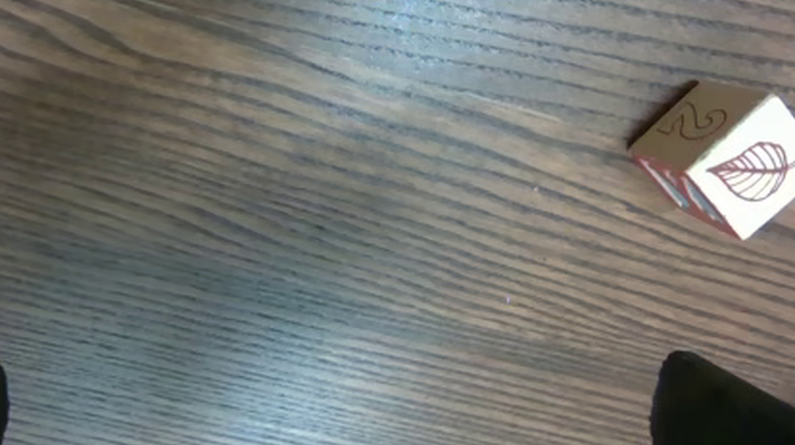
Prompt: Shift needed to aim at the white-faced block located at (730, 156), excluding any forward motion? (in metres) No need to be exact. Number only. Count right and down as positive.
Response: 0.11, 0.00

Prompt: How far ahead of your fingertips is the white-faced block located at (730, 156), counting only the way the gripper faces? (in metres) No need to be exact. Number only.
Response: 0.08

